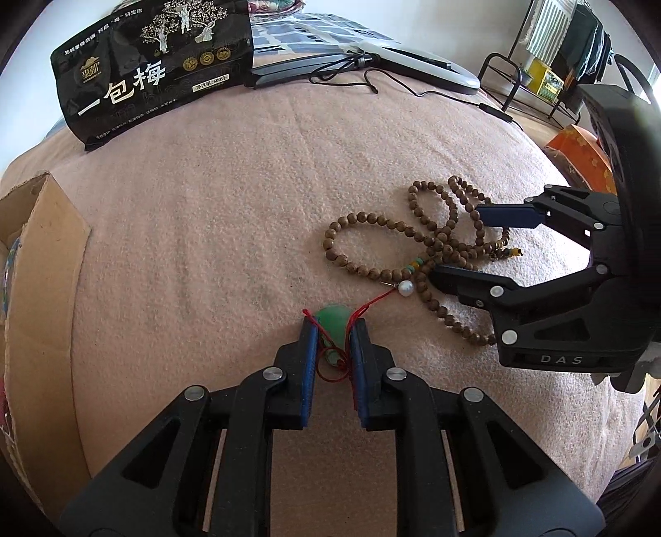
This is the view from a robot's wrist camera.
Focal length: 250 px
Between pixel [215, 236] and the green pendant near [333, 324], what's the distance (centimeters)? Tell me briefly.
Taking depth into account, pixel [215, 236] and the green pendant near [333, 324] are 8.4 cm apart.
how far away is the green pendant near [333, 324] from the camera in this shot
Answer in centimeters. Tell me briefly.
The distance between the lens and the green pendant near [333, 324] is 12.0 cm.
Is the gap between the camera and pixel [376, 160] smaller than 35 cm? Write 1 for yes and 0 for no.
1
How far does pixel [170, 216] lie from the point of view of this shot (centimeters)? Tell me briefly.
The camera sees pixel [170, 216] at a depth of 14.1 cm.
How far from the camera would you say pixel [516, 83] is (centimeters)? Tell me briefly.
From the viewpoint of this photo, pixel [516, 83] is 98.4 cm away.
